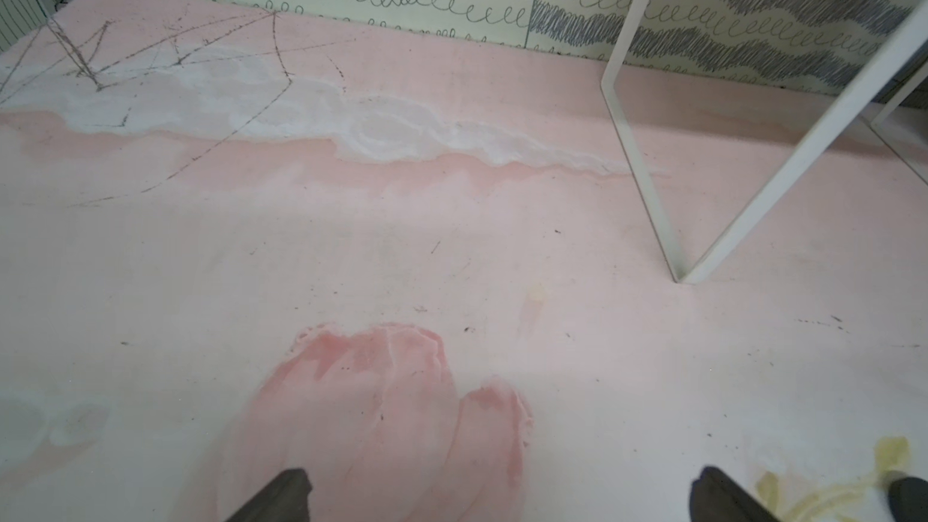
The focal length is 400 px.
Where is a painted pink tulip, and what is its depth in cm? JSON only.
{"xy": [410, 455], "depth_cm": 15.2}
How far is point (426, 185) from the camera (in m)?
0.24
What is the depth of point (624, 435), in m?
0.17
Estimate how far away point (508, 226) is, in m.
0.23
